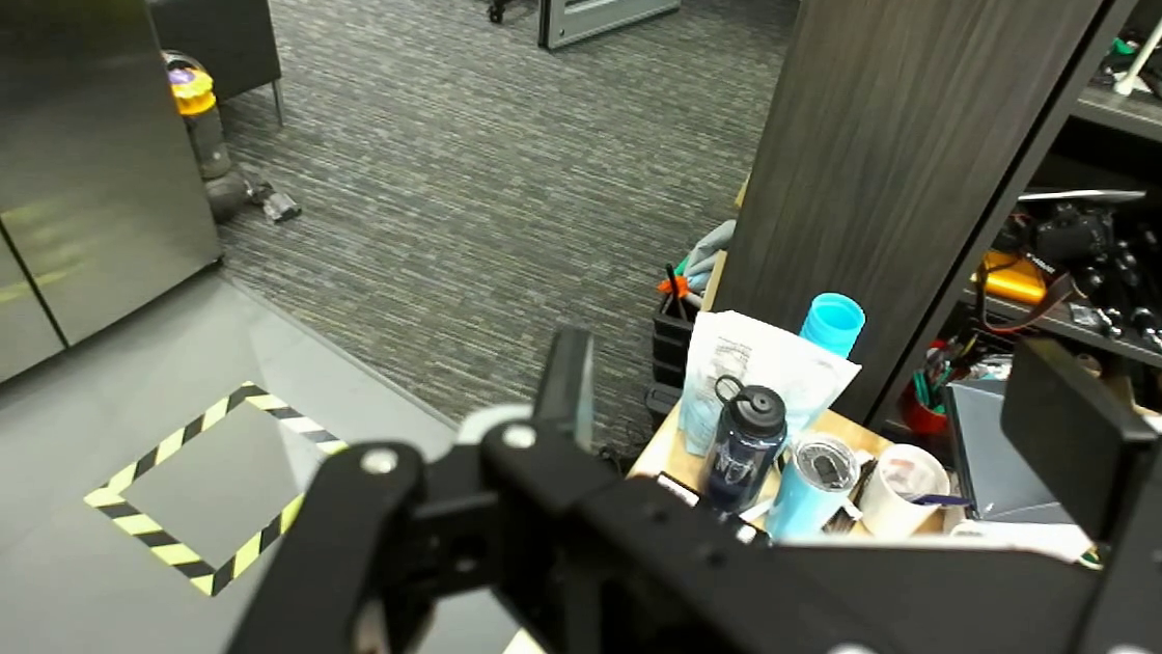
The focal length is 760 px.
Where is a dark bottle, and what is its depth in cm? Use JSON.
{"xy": [749, 432], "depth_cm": 100.5}
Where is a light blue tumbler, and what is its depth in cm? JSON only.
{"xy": [832, 325], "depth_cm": 117.2}
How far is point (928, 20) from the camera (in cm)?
106.6
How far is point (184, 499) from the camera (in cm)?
196.5
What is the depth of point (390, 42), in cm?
386.8
